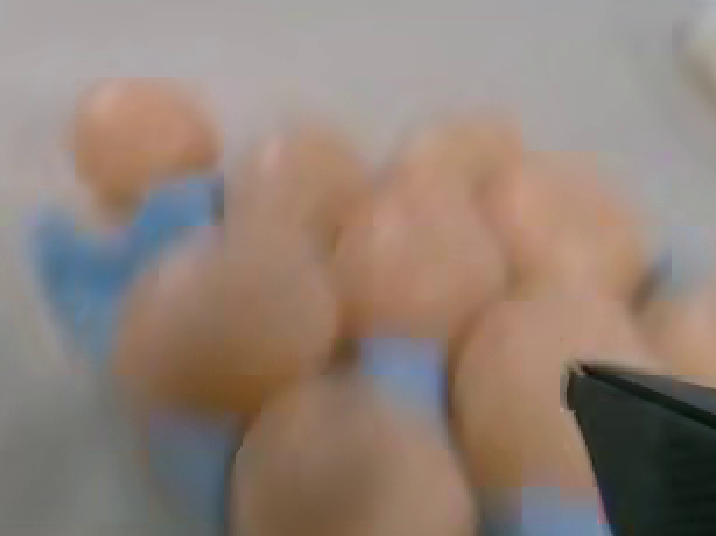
est. distance the surface at column 696, row 64 to the surface at column 348, row 208	31.3 centimeters.
the surface at column 472, row 469 distance from lens	17.8 centimeters.
the surface at column 225, row 376 depth estimate	17.7 centimeters.
